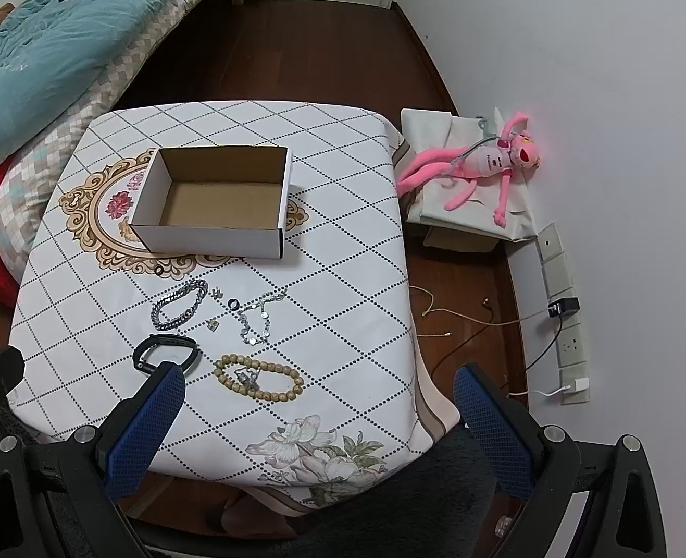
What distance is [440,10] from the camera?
1.088m

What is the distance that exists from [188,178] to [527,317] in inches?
34.15

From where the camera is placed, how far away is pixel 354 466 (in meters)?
0.312

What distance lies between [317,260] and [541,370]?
69.1 cm

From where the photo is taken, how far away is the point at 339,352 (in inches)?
14.13

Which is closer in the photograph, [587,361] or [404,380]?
[404,380]

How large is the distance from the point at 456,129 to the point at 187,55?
132.9 centimetres

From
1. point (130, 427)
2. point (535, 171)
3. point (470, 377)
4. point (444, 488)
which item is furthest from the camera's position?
point (535, 171)

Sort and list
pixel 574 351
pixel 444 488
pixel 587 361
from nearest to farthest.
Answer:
pixel 444 488 → pixel 587 361 → pixel 574 351

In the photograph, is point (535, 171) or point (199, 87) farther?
point (199, 87)

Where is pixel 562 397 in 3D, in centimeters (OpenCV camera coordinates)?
(54.3, 28.9, 61.6)

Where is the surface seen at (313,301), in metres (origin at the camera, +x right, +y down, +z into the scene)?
(-0.035, 0.026, 0.377)

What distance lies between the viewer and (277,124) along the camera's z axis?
1.557ft

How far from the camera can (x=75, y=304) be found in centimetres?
31.7

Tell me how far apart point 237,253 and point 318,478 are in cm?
27.7

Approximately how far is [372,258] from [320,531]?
1.091 feet

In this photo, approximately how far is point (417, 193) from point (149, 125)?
63.4 cm

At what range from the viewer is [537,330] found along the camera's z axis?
743 mm

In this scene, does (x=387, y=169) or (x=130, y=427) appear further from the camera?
(x=387, y=169)

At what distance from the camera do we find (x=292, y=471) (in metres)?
0.299

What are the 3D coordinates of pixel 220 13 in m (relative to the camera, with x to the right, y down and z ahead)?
(-0.740, -1.690, 1.407)

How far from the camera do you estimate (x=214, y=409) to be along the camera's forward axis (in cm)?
31.2

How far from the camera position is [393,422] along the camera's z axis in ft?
1.100
